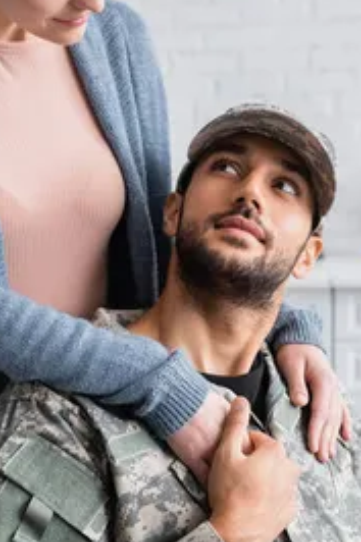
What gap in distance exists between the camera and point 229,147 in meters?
1.55

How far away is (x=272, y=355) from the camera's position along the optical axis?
163 centimetres

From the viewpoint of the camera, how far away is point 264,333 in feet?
5.12

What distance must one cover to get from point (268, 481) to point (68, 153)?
0.46m

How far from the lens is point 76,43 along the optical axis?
1.50m

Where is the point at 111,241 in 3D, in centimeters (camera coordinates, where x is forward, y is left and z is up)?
(158, 9, 4)

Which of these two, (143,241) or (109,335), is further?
(143,241)

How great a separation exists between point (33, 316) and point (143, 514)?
0.25 m

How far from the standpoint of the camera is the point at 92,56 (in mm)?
1525

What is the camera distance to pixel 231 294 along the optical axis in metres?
1.49

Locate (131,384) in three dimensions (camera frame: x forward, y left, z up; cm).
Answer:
(132, 5, -12)

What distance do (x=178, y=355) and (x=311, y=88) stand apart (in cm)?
312

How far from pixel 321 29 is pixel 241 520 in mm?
3258

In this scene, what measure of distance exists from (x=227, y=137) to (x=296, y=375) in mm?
305

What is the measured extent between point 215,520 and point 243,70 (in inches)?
130

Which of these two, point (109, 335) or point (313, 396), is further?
point (313, 396)

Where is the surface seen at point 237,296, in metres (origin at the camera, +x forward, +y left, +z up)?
(1.50, -0.07, -0.03)

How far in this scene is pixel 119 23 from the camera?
5.21 feet

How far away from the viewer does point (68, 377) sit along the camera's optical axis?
1297 millimetres

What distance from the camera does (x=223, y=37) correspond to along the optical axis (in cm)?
443
